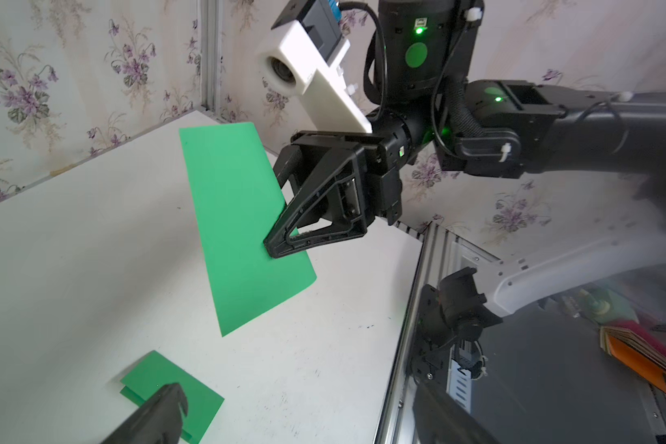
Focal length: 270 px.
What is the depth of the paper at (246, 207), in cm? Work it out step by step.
Actual size: about 11.4 cm
Endpoints: (229, 124), (269, 309)
Apparent size = sqrt((269 - 229)^2 + (309 - 124)^2) = 189 px
Depth = focal length * actual size / apparent size = 270 * 11.4 / 189 = 16.3 cm
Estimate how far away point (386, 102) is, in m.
0.24
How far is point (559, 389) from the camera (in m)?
0.53
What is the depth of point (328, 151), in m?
0.20
